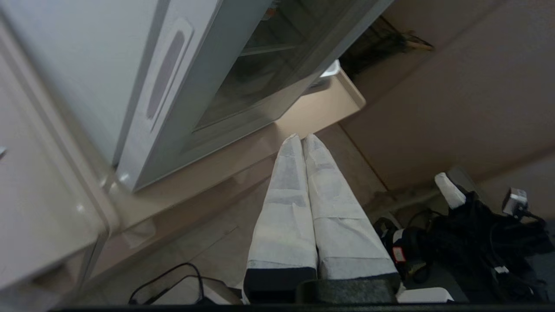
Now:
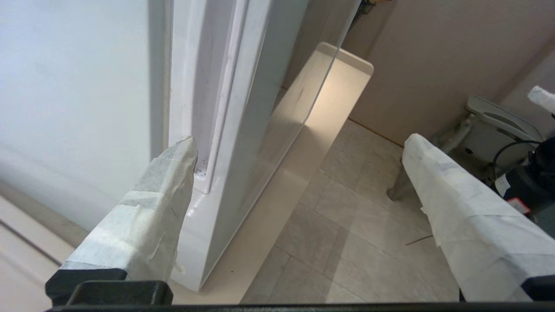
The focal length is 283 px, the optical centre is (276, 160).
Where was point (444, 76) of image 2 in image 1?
[445, 139]
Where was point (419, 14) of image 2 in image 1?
[451, 75]
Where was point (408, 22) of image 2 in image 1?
[438, 77]
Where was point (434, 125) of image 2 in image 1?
[418, 177]
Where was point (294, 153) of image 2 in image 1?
[256, 138]
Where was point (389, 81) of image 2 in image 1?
[398, 121]
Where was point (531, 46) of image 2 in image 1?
[528, 149]
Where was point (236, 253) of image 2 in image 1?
[171, 184]
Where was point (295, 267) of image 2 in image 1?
[236, 236]
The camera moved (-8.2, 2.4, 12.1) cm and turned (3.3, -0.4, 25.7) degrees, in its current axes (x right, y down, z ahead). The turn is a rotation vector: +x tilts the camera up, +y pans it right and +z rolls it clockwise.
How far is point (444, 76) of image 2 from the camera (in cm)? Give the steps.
In image 1: (445, 139)
Lens distortion: small
Without the rotation = (445, 139) rotated by (-3.3, 0.4, -25.7) degrees = (424, 84)
Parallax in x = 424 - 444 = -20 px
Pixels from centre = 424 - 276 = 148 px
Depth = (focal length · move right - pixels from centre · move ahead) / parallax = (283 · (-8.2) - 148 · 12.1) / (-20) = (-2320.6 - 1790.8) / (-20) = -4111.4 / (-20) = 205.6 cm
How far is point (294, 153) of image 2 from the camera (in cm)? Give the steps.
In image 1: (256, 138)
Lens distortion: small
Without the rotation = (256, 138) rotated by (-3.3, 0.4, -25.7) degrees = (254, 164)
Parallax in x = 254 - 294 = -40 px
Pixels from centre = 254 - 276 = -22 px
Depth = (focal length · move right - pixels from centre · move ahead) / parallax = (283 · (-8.2) - (-22) · 12.1) / (-40) = (-2320.6 - (-266.2)) / (-40) = -2054.4 / (-40) = 51.4 cm
